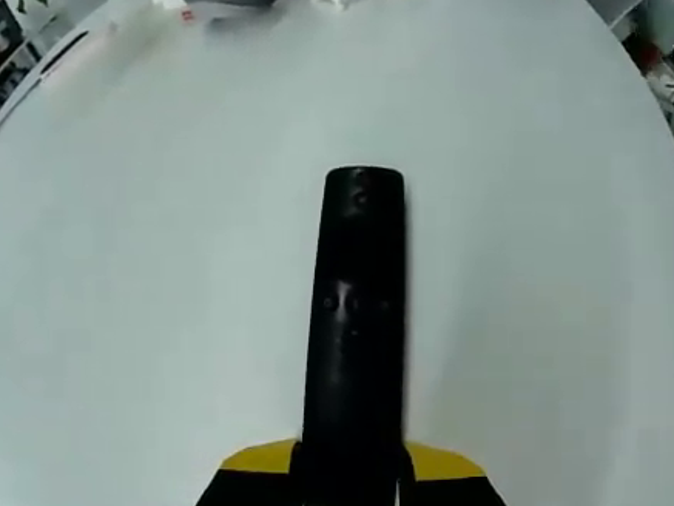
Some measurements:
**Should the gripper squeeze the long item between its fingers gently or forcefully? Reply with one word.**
Gently

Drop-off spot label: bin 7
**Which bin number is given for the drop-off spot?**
Bin 7

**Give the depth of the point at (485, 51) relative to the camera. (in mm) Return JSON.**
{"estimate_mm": 210}

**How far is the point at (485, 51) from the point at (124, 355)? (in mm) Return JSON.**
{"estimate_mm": 326}

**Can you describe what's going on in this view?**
A gripper with black and yellow fingers is at the near end of a slim black remote lying on a white surface. The middle of the surface is mostly clear, with a few items near the far edge. Cluttered shelves or similar furnishings can be partly seen in the upper corners.

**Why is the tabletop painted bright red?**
It isn't red; it's white.

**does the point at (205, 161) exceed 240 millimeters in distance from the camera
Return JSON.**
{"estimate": false}

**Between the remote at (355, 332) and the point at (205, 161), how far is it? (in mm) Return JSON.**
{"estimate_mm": 138}

